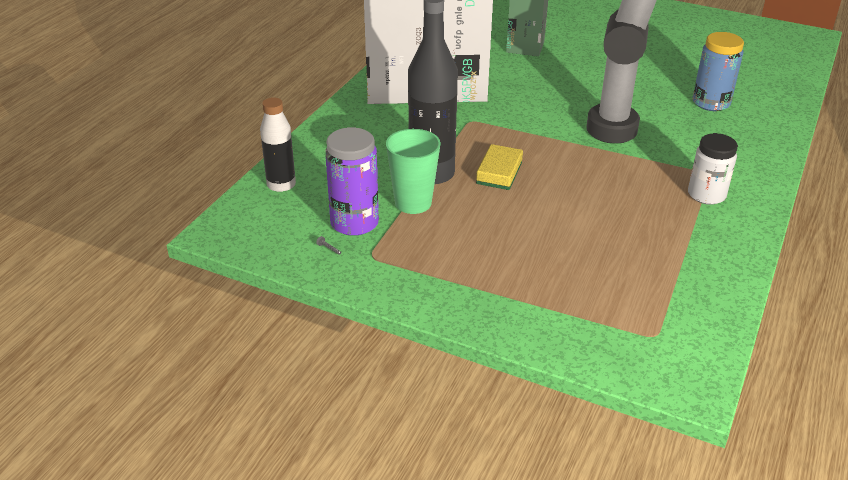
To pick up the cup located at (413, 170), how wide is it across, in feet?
Approximately 0.2 feet

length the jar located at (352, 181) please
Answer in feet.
Approximately 0.5 feet

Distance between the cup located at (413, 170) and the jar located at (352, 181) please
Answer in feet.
Approximately 0.3 feet

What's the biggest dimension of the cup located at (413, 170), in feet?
Approximately 0.4 feet

